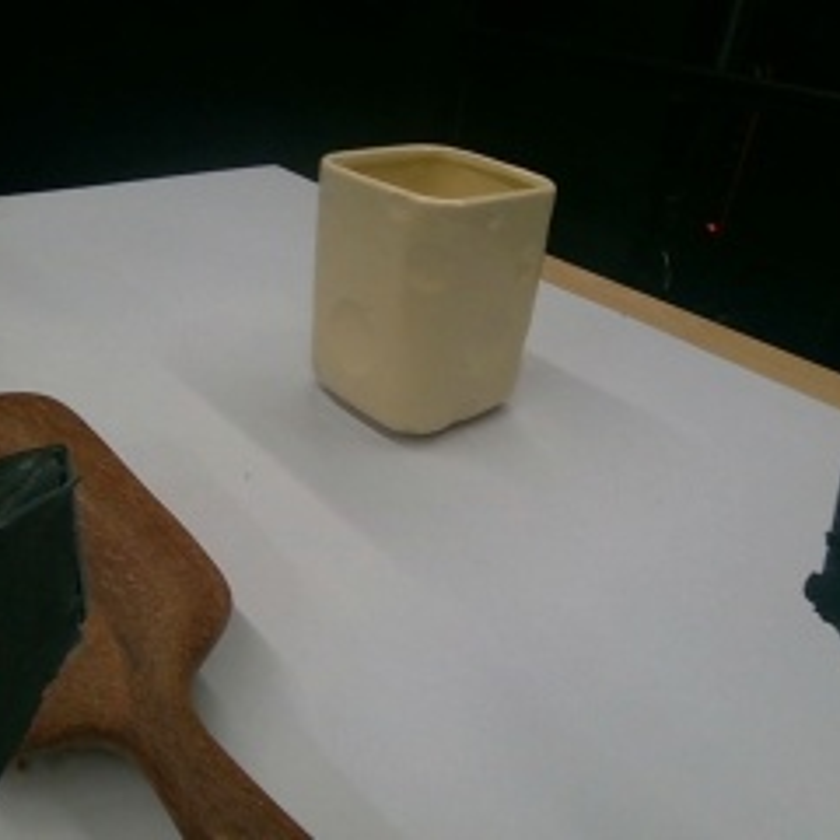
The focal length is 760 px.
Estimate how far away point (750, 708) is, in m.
0.233
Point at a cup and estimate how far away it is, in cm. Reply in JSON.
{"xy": [428, 288], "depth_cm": 30.1}
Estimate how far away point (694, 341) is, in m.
0.508
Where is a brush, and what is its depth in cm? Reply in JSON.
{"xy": [145, 579], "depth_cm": 20.3}
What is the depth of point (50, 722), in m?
0.171
